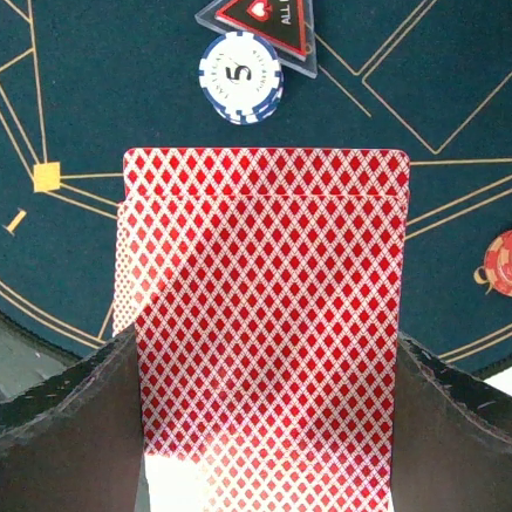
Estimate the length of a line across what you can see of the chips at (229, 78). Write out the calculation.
Real span ≈ 4.2 cm
Opposite edges: (198, 78), (282, 78)
Apparent span = 282 − 198 = 84 px
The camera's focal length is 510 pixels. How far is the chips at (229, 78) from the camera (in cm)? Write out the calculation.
Depth = focal length × real span ÷ apparent span = 510 × 4.2 ÷ 84 = 25.5 cm
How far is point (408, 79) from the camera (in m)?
0.28
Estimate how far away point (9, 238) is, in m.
0.30
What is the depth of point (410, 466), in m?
0.10
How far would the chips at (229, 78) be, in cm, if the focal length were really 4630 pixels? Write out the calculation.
Depth = focal length × real span ÷ apparent span = 4630 × 4.2 ÷ 84 = 231.5 cm
